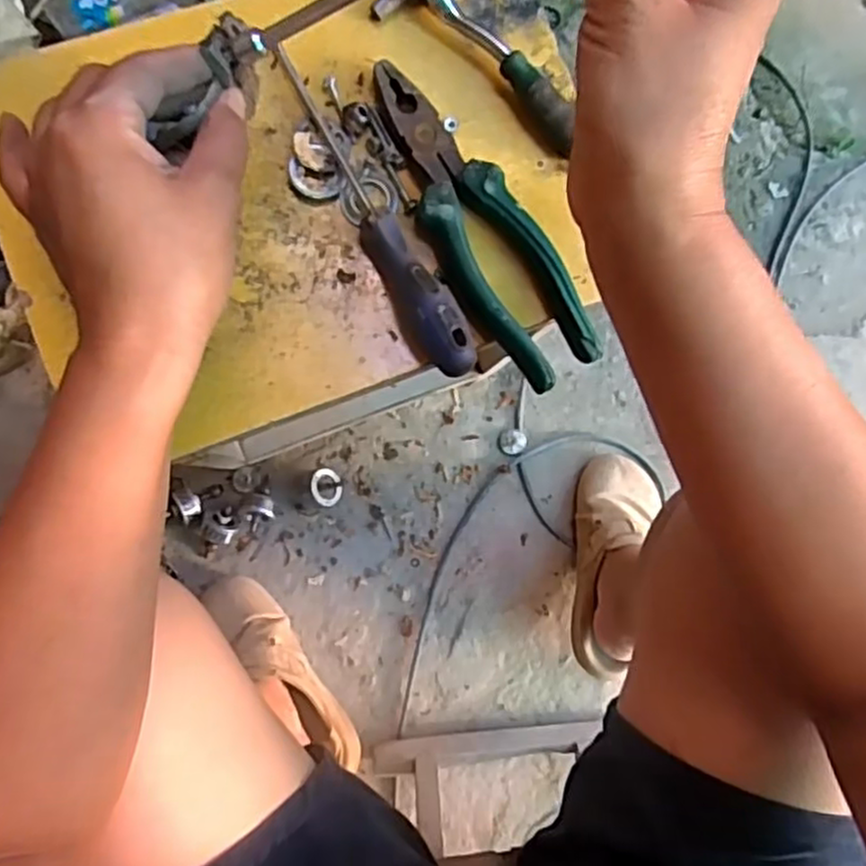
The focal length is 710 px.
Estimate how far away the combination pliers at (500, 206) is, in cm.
40.6
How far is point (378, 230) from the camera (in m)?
0.385
